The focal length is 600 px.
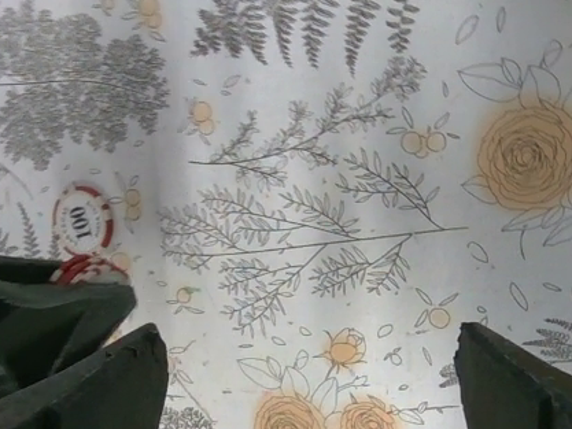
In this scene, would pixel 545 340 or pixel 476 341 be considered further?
pixel 545 340

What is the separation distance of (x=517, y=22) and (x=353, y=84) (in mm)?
71

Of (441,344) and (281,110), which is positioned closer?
(441,344)

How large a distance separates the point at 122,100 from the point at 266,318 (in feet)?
0.444

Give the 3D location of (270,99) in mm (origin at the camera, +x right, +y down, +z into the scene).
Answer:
(-7, -53, 282)

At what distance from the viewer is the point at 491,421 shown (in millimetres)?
117

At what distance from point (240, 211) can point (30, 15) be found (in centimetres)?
16.4

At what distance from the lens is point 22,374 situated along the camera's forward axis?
22.3 centimetres

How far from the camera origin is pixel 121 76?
0.316 metres

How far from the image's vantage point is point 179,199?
30.7 cm

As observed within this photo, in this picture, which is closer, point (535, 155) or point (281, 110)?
point (535, 155)

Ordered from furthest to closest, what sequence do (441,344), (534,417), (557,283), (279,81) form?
(279,81) → (441,344) → (557,283) → (534,417)

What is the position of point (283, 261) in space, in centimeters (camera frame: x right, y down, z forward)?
(-0.1, 2.3, 28.5)

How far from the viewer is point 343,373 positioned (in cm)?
27.6

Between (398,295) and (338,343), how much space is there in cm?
3.8

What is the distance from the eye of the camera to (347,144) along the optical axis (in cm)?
26.8

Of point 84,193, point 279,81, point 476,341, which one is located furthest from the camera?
point 84,193

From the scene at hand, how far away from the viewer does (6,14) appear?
1.130ft

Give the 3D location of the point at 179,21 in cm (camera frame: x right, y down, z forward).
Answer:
(-5.2, -9.3, 29.9)

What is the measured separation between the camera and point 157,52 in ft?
1.002

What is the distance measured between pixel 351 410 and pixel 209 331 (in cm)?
8.4

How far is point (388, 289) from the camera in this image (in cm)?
26.4
